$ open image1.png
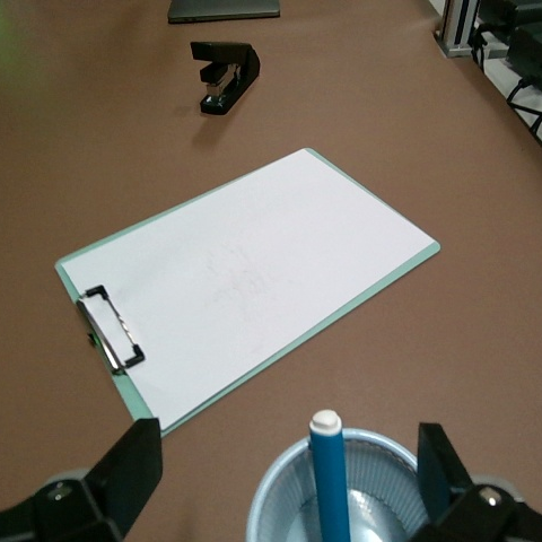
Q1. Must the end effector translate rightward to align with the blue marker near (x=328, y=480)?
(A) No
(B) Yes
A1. B

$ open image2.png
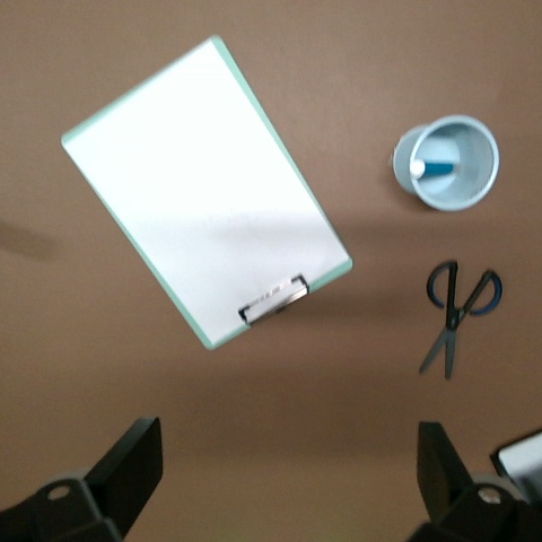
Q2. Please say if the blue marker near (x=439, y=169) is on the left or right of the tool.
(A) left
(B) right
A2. B

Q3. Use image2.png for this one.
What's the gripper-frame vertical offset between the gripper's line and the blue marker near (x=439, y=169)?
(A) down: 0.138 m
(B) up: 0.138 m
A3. B

